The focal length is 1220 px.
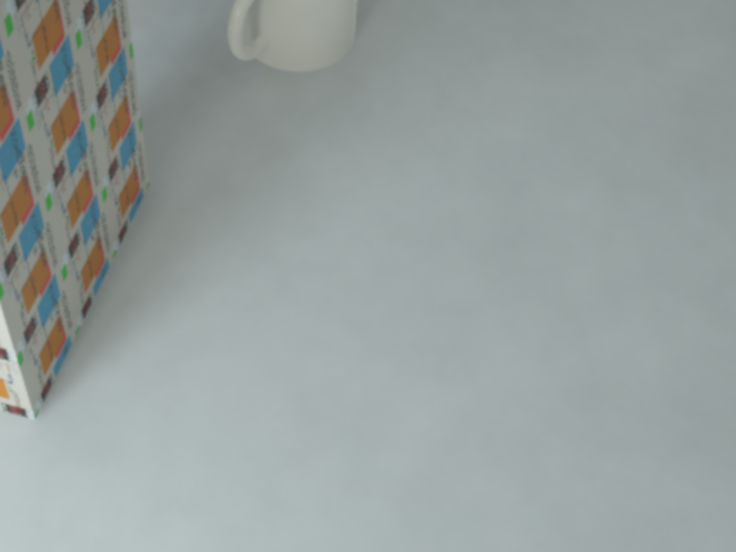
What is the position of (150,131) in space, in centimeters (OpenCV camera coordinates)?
(-14.7, -9.7, 81.3)

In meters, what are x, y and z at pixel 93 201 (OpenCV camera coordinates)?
(-0.156, -0.042, 0.685)

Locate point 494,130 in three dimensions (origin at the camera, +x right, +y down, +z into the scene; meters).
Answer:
(0.085, -0.099, 0.832)

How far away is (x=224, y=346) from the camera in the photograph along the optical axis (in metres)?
0.71

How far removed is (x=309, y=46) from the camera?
33.01 inches

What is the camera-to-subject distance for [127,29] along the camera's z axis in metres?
0.67

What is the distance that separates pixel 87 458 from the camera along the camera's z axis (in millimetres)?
663

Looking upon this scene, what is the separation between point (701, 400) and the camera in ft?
2.33

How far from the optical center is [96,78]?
25.33 inches

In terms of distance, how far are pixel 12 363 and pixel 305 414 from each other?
0.17 metres

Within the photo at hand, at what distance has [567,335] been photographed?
734 millimetres

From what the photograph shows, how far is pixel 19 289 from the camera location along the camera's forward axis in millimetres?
606

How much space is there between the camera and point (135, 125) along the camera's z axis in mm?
728
